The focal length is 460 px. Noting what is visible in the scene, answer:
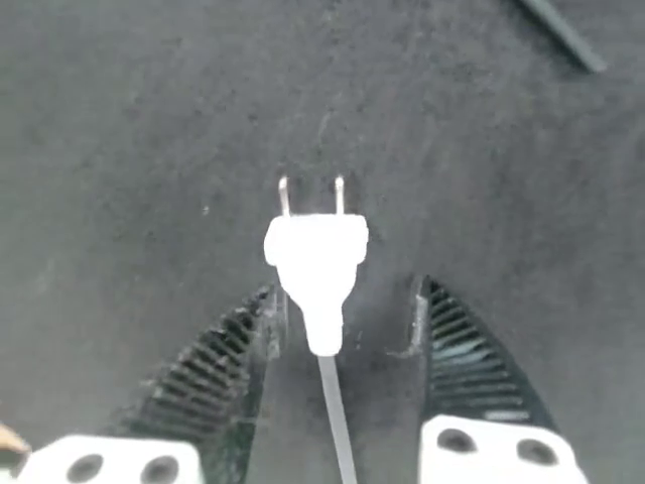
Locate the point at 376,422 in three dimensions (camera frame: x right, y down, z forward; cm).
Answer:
(2.0, 6.2, 15.1)

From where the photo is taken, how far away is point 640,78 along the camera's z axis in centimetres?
9.9

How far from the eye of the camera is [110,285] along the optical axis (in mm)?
131

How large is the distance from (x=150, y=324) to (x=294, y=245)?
2.24 inches

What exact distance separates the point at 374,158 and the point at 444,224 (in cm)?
2.5

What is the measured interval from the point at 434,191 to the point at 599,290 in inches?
2.15

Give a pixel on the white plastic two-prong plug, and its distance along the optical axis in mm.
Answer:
(314, 253), 109 mm

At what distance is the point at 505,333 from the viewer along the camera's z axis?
132 mm

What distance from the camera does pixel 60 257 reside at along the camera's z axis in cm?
12.7

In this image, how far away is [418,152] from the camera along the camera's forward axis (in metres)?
0.109

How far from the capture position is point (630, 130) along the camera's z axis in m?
0.104

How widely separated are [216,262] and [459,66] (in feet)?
0.255

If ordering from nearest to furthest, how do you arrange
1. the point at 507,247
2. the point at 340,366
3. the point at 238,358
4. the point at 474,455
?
the point at 474,455 < the point at 238,358 < the point at 507,247 < the point at 340,366

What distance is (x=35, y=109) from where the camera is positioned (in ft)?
0.356

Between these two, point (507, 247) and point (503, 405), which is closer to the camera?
point (503, 405)

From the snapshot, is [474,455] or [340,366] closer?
[474,455]

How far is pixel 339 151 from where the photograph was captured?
110mm

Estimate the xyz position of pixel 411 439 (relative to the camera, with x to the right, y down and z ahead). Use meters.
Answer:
(0.032, 0.068, 0.154)
